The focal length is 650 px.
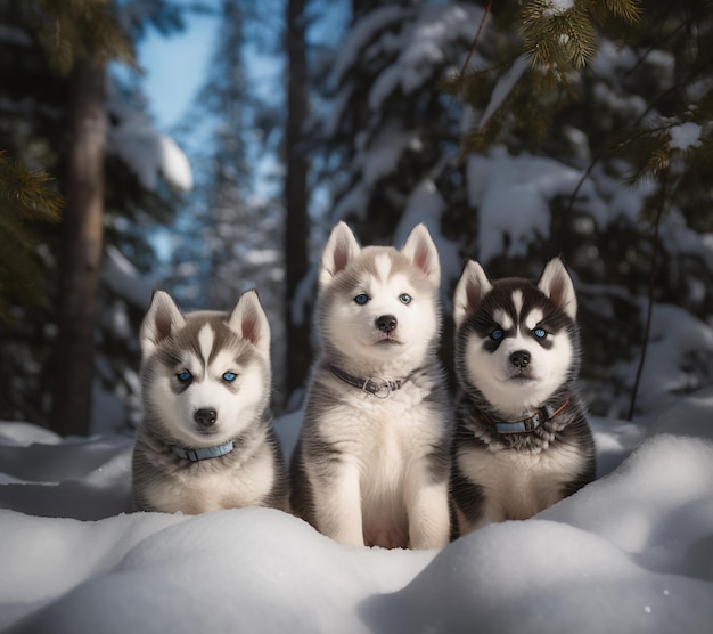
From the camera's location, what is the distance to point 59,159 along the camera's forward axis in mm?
7973

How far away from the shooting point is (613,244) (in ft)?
20.2

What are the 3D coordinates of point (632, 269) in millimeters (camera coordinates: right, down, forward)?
(2715, -465, 6387)

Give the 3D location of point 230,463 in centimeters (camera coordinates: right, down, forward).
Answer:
(-56, 65, 290)

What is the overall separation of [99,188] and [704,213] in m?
6.22

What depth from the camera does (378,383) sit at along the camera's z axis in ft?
9.97

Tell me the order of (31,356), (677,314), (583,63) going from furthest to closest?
(31,356)
(677,314)
(583,63)

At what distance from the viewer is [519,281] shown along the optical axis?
10.3 feet

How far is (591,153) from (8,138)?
22.2 ft

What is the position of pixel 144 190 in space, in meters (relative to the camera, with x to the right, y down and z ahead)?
(-2.72, -1.61, 8.34)

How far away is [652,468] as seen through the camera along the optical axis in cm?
262

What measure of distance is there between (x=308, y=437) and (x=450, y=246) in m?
3.34

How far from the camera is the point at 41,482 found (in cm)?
398

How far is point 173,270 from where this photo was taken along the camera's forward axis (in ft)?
79.3

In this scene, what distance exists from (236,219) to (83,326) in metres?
18.0

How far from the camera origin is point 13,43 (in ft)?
24.9

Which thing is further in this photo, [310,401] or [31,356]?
[31,356]

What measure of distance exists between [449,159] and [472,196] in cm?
85

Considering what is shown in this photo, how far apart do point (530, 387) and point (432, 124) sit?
4337 mm

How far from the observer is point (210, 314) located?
10.4 ft

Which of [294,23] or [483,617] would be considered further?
[294,23]

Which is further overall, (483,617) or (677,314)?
(677,314)

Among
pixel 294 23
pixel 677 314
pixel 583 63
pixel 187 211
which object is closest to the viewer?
pixel 583 63
